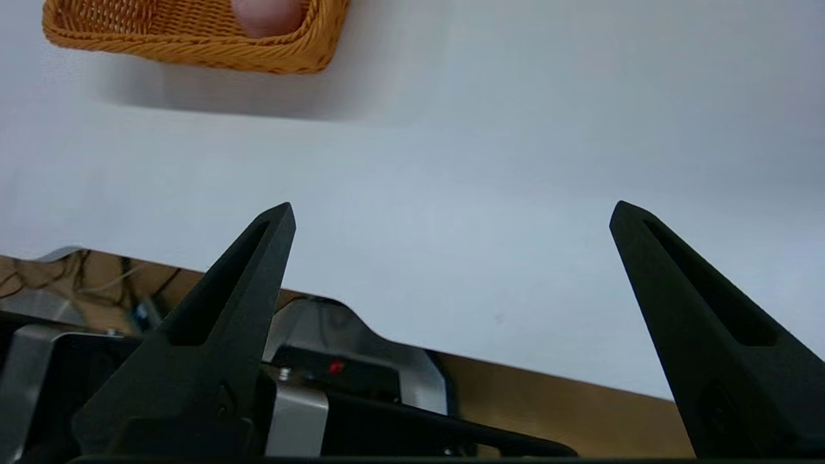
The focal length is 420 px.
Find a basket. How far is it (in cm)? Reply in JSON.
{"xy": [182, 40], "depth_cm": 35.4}
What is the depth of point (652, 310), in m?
0.103
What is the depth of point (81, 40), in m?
0.372
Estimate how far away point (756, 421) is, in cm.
7.0
